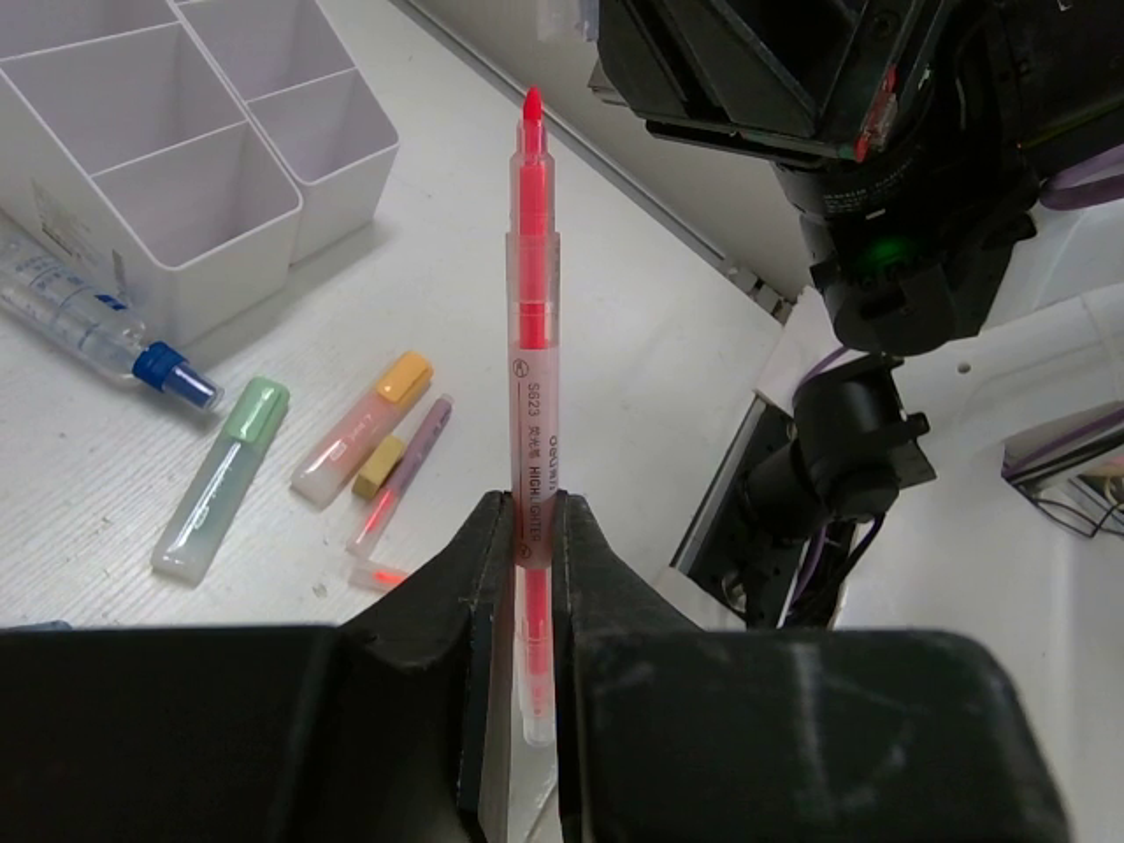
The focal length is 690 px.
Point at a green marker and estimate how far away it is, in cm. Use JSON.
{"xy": [185, 552], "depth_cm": 32.7}
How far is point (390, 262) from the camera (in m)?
0.484
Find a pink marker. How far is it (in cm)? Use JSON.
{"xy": [533, 241], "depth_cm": 12.1}
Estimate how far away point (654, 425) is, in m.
0.518
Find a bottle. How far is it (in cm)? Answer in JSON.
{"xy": [44, 294], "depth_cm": 34.1}
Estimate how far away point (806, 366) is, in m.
0.631
